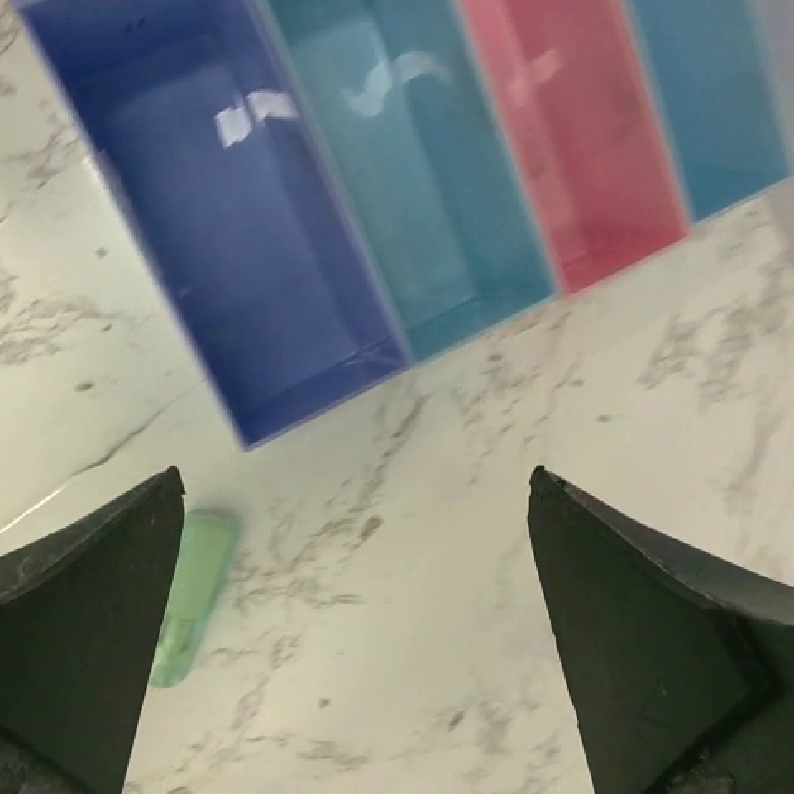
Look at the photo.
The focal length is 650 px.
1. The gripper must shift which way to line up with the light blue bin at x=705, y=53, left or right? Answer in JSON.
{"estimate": "right"}
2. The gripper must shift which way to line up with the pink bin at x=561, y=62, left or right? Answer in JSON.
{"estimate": "right"}
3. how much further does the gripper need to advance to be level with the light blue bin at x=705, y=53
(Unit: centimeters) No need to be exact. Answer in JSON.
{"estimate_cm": 25}
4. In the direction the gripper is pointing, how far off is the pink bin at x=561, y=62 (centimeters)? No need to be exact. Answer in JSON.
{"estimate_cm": 26}
